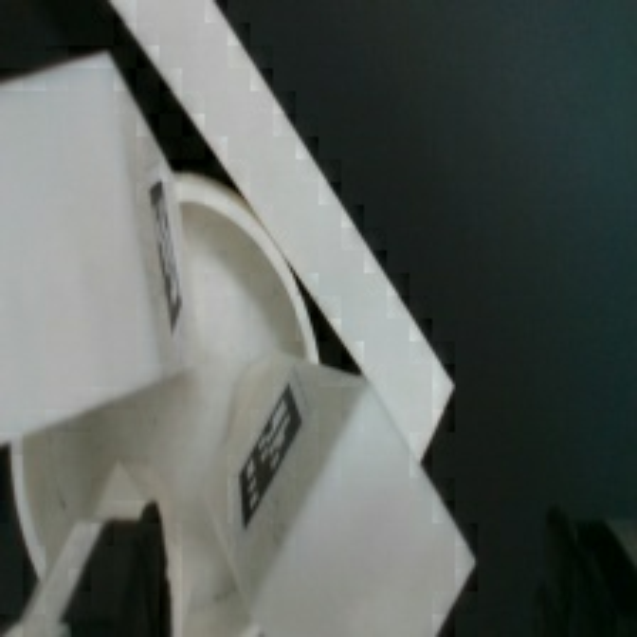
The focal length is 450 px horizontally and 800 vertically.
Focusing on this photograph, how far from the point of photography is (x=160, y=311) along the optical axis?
0.095 m

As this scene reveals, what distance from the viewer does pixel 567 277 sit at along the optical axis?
0.681 ft

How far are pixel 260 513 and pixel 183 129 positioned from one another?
0.324ft

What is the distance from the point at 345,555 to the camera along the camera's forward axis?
0.294 ft

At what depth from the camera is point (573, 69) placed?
0.196 meters

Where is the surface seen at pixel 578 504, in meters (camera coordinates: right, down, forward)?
(0.127, 0.053, 0.223)

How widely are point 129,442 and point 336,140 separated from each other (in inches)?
4.05

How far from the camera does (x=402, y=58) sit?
0.593 ft

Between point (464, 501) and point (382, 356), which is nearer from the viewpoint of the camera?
point (382, 356)

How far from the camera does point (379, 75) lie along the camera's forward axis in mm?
180

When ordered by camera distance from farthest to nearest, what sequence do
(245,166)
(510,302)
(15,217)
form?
1. (510,302)
2. (245,166)
3. (15,217)

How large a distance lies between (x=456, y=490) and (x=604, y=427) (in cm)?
7.9

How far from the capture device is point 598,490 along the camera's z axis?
225mm

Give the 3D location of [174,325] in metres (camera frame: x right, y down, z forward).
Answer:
(-0.037, 0.002, 0.113)

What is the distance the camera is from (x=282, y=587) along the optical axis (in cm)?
8.8

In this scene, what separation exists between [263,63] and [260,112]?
0.031 metres

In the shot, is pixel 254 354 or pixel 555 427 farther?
pixel 555 427

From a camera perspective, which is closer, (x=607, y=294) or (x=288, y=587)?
(x=288, y=587)

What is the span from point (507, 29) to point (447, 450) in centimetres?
10.5

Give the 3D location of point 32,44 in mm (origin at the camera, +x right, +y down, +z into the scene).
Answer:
(-100, -52, 155)

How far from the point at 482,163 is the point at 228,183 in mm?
106

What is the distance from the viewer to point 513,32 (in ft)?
0.620

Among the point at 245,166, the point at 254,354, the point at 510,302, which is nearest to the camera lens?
the point at 245,166
